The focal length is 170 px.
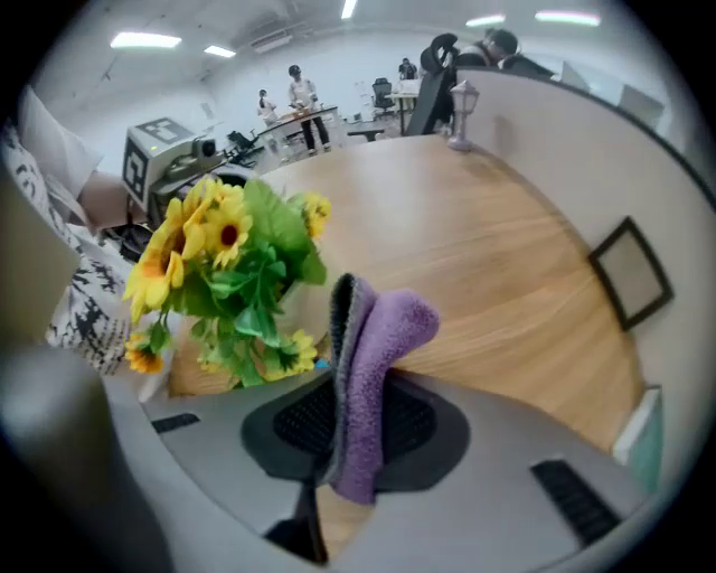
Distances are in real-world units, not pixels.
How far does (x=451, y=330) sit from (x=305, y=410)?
0.152m

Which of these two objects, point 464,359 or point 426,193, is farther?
point 426,193

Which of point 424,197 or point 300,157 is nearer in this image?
point 424,197

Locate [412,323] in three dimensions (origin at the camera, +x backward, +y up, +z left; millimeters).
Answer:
(-88, -22, -30)

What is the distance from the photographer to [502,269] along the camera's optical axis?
17.7 cm

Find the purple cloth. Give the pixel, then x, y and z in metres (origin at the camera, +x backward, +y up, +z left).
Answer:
(379, 337), at (-0.084, -0.028, -0.011)

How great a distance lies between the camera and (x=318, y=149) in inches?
106.33

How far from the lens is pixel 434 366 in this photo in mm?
143

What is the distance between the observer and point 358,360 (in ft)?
0.265

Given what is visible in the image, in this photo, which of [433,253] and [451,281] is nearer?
[451,281]

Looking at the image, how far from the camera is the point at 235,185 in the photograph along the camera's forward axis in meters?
0.153

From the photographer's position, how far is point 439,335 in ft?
0.514

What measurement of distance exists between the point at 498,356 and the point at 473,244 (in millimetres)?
146

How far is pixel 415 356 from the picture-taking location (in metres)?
0.151

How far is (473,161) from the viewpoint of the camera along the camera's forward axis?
0.320 m

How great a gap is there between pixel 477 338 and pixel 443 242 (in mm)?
130

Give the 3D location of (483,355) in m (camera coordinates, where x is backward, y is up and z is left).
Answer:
(-0.138, -0.072, -0.126)
